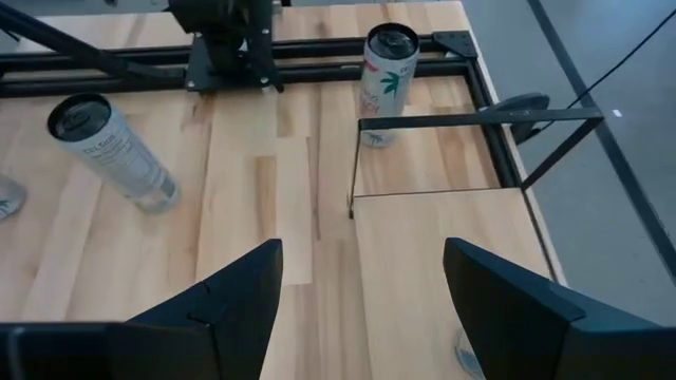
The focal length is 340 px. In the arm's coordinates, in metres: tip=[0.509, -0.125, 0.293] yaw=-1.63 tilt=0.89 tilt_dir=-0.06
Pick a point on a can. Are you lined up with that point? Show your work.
Can: at (88, 126)
Spot straight below the gripper: (343, 349)
Error right in the picture ≈ -0.230 m
Error up in the picture ≈ 0.163 m
Picture right, in the arm's axes = (cos(yaw), sin(yaw)) = (cos(-1.63), sin(-1.63)) = (-0.059, -0.998)
Picture up, in the arm's axes = (-sin(yaw), cos(yaw)) = (0.998, -0.059)
Move = error right * picture right + error up * picture up = -0.230 * (-0.059, -0.998) + 0.163 * (0.998, -0.059) = (0.176, 0.220) m
Target = tip + move = (0.509, -0.125) + (0.176, 0.220) = (0.685, 0.095) m
Length of the move = sqrt(0.176^2 + 0.220^2) = 0.282 m
Lined up (within 0.02 m)? 0.282 >= 0.02, so no
